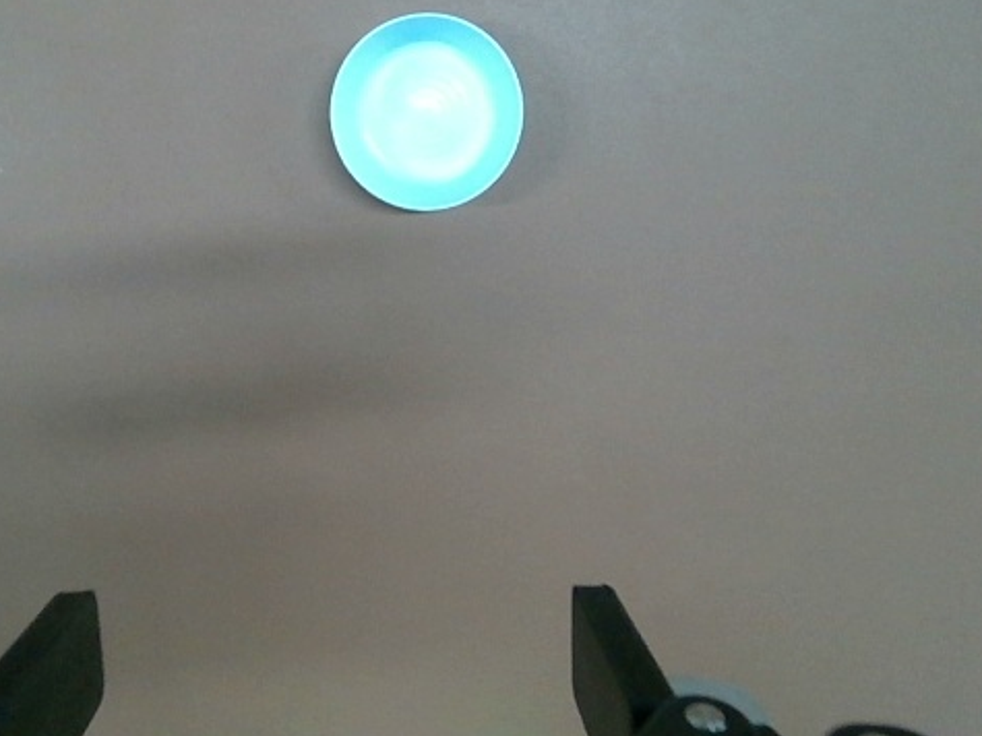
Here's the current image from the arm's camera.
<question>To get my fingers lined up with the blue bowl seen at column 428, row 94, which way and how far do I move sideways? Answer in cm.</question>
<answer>Around 4.0 cm right.</answer>
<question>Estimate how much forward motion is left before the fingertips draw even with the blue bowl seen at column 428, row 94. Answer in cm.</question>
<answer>That'd be 38.5 cm.</answer>
